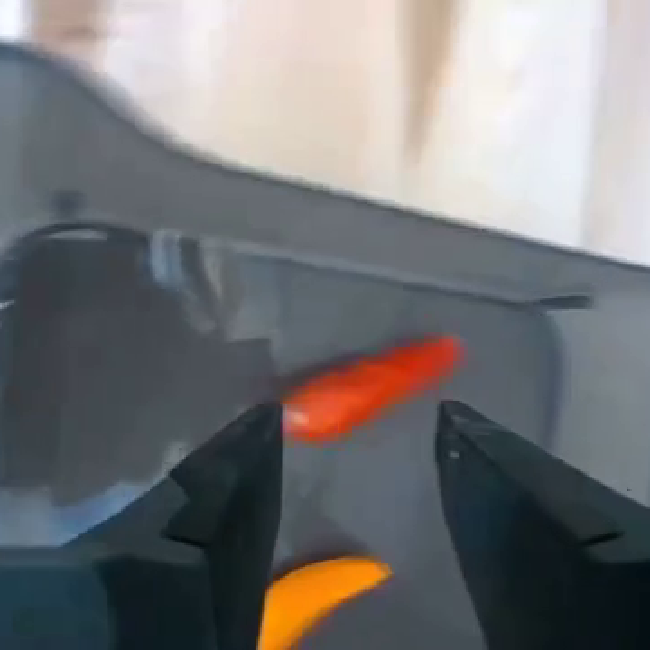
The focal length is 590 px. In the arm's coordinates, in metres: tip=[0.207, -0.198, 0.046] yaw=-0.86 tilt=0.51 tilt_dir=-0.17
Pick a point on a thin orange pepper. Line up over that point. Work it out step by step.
Thin orange pepper: at (347, 396)
Where the gripper would land: (268, 394)
Offset right in the picture: about 0.021 m
Offset up in the picture: about -0.001 m
Picture right, in the arm's axes = (cos(yaw), sin(yaw)) = (cos(-0.86), sin(-0.86)) = (0.652, -0.758)
Picture up, in the arm's axes = (-sin(yaw), cos(yaw)) = (0.758, 0.652)
Move = offset right * picture right + offset up * picture up = 0.021 * (0.652, -0.758) + (-0.001) * (0.758, 0.652) = (0.013, -0.017) m
New position = tip + move = (0.207, -0.198) + (0.013, -0.017) = (0.220, -0.215) m
Length of the move = sqrt(0.013^2 + (-0.017)^2) = 0.021 m
Already lined up (within 0.02 m)? 0.021 >= 0.02, so no
